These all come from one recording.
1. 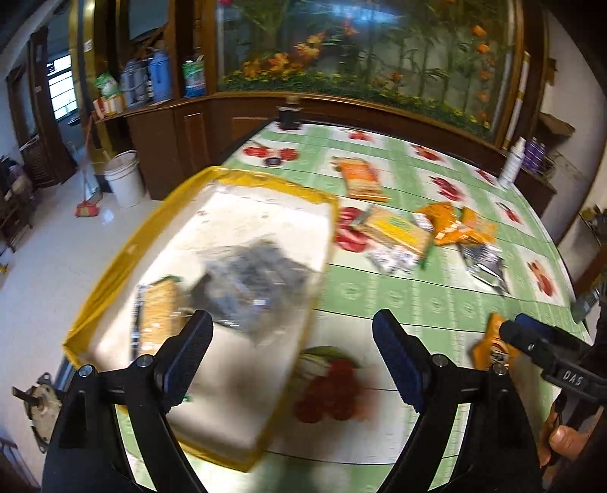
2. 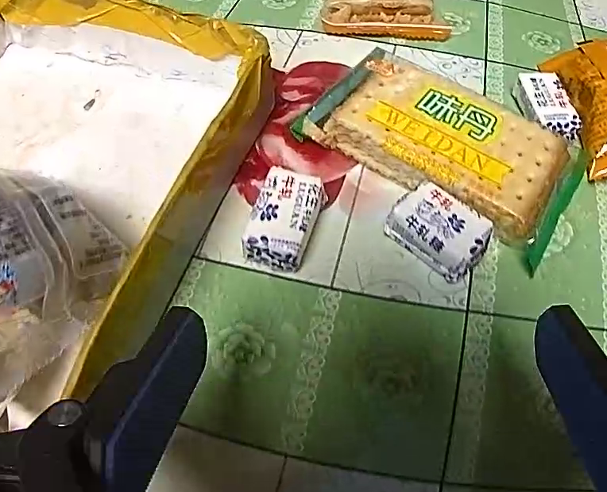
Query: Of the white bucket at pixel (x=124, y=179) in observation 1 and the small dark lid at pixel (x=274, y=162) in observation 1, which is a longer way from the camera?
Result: white bucket
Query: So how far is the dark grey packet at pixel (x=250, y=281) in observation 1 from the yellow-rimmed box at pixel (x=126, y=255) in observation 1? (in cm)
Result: 13.3
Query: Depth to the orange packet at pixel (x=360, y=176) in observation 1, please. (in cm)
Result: 35.0
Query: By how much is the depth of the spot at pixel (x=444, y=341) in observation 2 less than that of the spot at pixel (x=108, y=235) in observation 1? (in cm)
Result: 116.7
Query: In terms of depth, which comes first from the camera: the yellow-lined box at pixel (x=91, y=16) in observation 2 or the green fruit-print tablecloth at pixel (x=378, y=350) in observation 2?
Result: green fruit-print tablecloth
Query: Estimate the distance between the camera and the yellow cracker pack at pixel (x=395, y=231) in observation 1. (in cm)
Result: 26.5
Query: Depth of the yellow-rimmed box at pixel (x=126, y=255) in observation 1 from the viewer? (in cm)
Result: 19.2
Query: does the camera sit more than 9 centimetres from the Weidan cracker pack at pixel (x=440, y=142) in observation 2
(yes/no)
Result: yes
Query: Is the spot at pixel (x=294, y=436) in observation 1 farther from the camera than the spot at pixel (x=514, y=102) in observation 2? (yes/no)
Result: no
